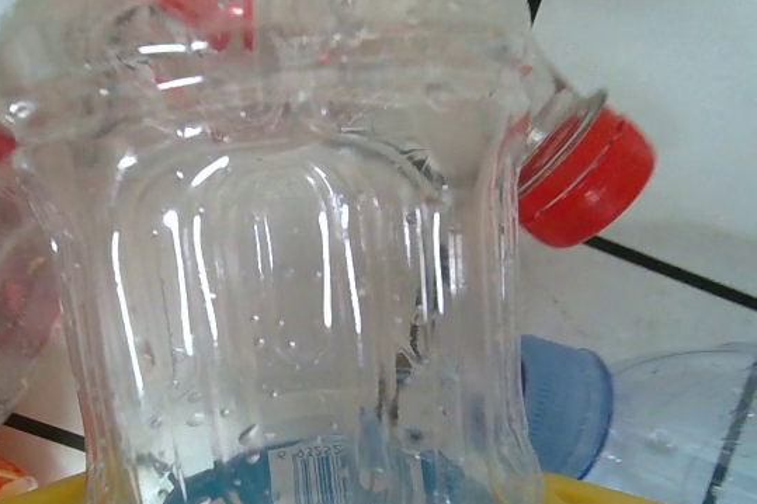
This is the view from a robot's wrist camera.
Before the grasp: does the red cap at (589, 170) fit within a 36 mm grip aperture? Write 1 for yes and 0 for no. 1
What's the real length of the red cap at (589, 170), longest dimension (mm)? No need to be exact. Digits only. 31
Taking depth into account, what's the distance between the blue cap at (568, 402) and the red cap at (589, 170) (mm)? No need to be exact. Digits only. 47
